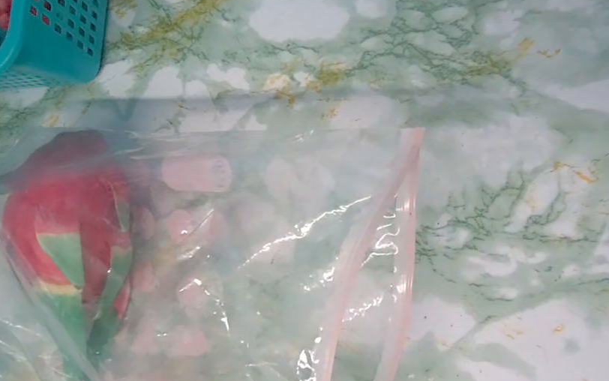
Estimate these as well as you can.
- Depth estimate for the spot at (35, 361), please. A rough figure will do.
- Maybe 17 in.
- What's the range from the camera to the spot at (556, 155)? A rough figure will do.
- It's roughly 12 in from the lens.
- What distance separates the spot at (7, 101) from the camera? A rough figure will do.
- It's about 20 in away.
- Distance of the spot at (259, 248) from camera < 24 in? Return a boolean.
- True
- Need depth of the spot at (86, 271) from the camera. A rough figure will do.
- It's roughly 15 in from the lens.
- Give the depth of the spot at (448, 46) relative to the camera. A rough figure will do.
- 14 in.
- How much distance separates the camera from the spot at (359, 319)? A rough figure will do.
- 13 in.
